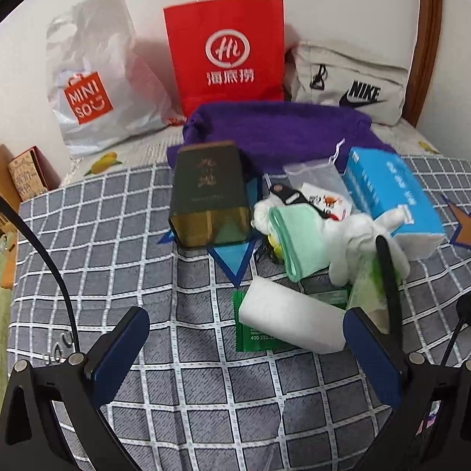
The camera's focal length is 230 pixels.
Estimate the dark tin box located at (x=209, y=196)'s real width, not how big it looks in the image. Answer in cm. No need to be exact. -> 8 cm
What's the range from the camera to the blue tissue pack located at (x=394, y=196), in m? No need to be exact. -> 0.22 m
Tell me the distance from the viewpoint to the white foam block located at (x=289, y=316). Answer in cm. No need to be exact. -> 15 cm
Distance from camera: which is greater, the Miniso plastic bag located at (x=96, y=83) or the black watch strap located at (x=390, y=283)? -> The Miniso plastic bag
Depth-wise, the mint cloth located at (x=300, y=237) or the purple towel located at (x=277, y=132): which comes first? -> The mint cloth
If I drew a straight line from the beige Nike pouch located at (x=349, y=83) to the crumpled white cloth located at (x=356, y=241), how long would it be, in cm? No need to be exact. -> 42 cm
